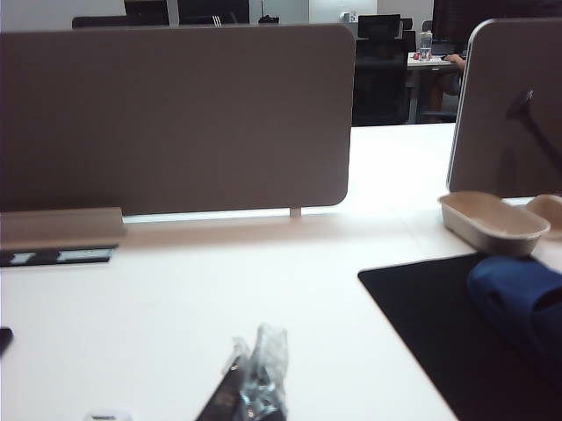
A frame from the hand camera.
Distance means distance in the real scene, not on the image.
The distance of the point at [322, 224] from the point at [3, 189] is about 58.0 centimeters.
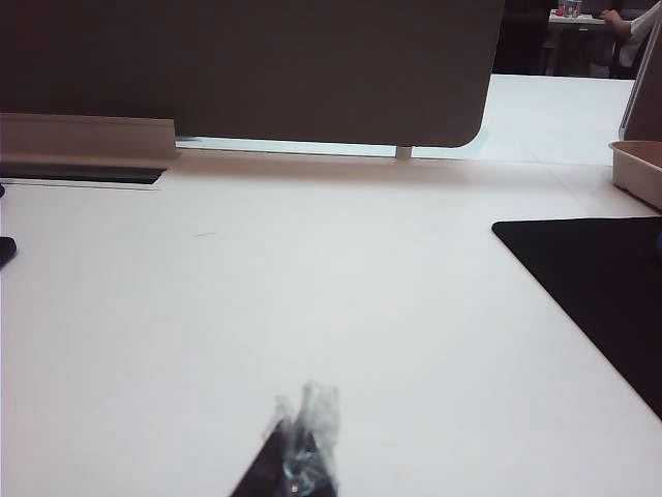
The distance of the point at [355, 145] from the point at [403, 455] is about 52.6 centimeters.
